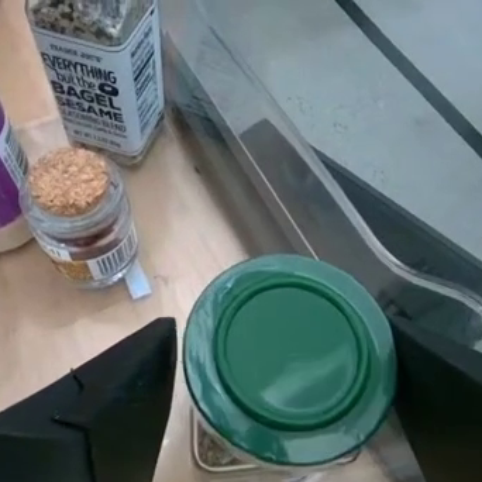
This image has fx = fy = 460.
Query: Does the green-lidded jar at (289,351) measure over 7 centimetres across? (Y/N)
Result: N
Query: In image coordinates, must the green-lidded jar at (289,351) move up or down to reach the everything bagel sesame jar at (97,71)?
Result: up
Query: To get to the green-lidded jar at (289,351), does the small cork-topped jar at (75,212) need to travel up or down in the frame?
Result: down
